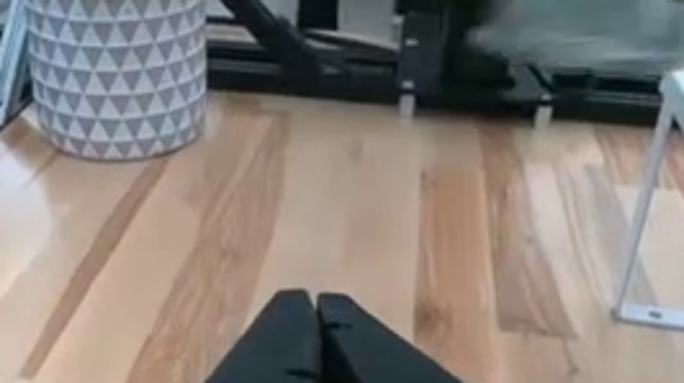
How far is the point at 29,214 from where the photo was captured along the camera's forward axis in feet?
1.676

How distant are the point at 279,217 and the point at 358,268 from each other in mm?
72

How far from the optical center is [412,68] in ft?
2.267

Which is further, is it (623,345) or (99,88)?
(99,88)

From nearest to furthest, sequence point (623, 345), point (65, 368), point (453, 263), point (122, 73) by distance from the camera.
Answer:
1. point (65, 368)
2. point (623, 345)
3. point (453, 263)
4. point (122, 73)

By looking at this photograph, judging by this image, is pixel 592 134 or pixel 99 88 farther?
pixel 592 134

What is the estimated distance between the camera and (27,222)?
0.501 m

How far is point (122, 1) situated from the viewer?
20.88 inches

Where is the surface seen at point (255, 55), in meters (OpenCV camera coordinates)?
(-0.078, -0.120, 0.728)

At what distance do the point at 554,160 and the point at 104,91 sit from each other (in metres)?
0.328

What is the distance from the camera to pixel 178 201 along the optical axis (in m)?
0.539

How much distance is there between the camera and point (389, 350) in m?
0.085

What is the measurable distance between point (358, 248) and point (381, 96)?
0.224 metres

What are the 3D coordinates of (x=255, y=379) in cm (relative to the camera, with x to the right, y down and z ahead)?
(-0.8, 1.7, 7.7)

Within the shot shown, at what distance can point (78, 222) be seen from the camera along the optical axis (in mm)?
507

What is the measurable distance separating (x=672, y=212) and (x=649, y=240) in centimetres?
4.7

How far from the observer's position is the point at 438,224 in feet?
1.764

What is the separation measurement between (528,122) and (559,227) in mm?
163

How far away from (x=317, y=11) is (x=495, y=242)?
1.811ft

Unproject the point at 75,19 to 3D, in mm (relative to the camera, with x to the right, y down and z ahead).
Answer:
(-177, -114, 533)

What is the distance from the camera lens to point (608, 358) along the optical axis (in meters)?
0.436

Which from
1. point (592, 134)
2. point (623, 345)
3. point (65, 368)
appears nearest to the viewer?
point (65, 368)

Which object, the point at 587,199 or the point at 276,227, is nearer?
the point at 276,227
